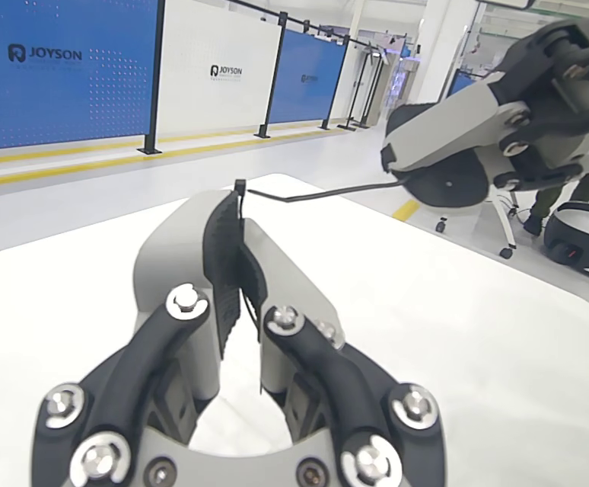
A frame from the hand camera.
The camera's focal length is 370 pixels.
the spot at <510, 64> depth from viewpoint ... 0.147 metres.
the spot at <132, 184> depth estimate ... 1.986 metres.
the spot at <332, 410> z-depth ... 0.074 metres.
